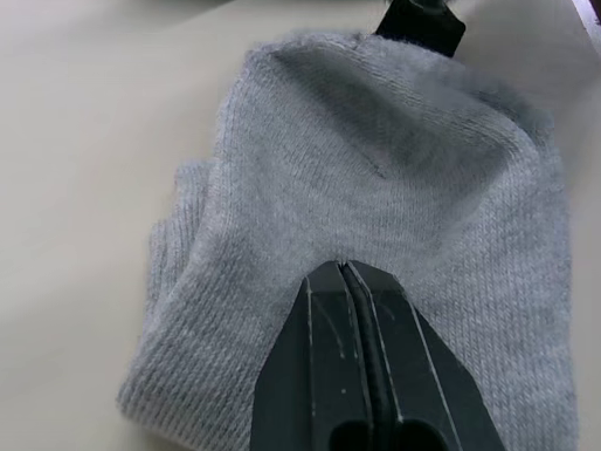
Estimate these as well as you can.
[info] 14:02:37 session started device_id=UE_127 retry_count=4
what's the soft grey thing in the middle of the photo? it's a piece of grey knitted fabric, maybe a folded garment or a sock.
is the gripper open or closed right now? closed, or very nearly
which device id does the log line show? UE_127
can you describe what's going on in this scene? a black gripper reaches in from the bottom of the view over a bunched-up piece of grey knit fabric. the fabric is lying on a plain, pale surface, and a small black object pokes in behind it near the top.
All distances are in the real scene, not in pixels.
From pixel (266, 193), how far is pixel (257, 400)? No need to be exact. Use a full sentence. Pixel (266, 193) and pixel (257, 400) sit about 0.06 meters from each other.
